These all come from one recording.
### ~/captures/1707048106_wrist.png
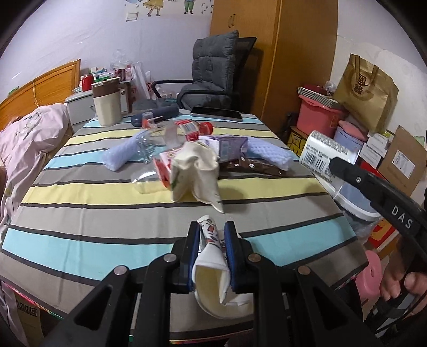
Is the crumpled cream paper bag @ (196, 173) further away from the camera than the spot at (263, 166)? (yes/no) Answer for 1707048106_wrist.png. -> No
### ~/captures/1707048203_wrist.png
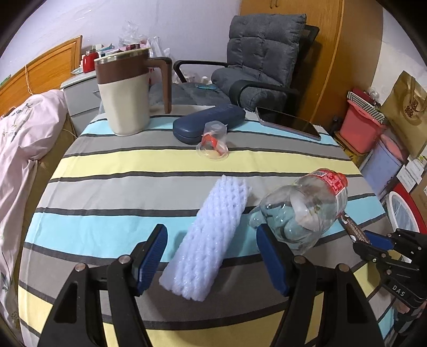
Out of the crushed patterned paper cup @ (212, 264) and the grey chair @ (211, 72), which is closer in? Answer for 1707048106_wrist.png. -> The crushed patterned paper cup
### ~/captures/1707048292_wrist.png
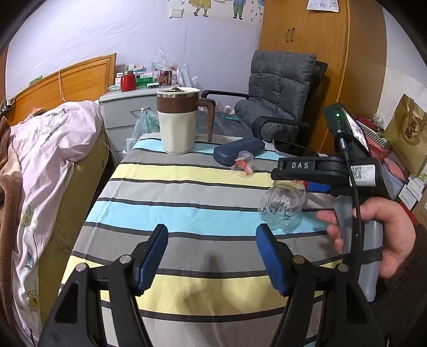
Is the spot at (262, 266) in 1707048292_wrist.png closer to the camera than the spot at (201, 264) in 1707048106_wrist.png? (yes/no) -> No
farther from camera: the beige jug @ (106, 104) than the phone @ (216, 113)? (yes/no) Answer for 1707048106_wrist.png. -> No
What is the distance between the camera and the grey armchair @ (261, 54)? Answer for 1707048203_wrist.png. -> About 41.0 cm
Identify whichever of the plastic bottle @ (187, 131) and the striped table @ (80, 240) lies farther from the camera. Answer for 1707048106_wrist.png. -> The plastic bottle
